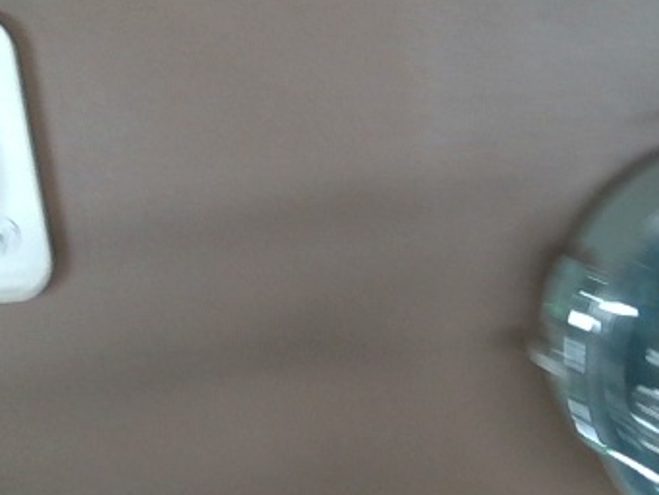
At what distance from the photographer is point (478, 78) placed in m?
0.51

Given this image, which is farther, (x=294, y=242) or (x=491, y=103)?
(x=294, y=242)

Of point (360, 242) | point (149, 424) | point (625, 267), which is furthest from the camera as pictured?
point (149, 424)

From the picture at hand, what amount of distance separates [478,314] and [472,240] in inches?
2.10

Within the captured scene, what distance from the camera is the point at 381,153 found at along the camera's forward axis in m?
0.53

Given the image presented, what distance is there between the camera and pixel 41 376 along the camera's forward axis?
607 mm

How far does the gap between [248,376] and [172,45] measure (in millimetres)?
251

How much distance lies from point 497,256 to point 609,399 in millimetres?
146

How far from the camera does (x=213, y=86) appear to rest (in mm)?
541

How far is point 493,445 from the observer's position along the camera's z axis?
0.55 meters

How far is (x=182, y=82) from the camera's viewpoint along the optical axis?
54.5cm

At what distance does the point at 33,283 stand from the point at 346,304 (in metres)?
0.25

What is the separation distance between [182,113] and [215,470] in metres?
0.28

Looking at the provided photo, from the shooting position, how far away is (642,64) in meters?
0.48

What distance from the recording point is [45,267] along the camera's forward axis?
22.98 inches

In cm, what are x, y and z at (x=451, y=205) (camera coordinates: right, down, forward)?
(8.6, -2.9, 52.3)

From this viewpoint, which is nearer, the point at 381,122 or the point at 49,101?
the point at 381,122

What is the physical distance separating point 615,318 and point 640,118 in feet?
0.52

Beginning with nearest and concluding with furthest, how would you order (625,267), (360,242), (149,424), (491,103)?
(625,267), (491,103), (360,242), (149,424)

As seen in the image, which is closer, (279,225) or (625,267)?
(625,267)

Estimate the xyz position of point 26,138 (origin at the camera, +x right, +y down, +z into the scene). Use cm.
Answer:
(-22.9, -8.3, 57.3)

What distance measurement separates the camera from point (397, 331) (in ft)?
1.79

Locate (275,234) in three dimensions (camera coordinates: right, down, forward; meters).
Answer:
(-0.039, -0.009, 0.551)
